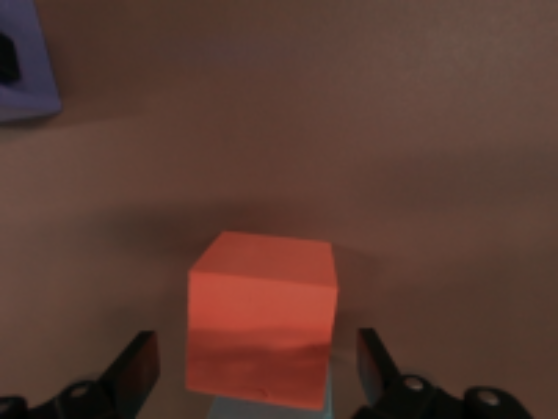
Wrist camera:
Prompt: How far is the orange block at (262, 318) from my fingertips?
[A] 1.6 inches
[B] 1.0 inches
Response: [A] 1.6 inches

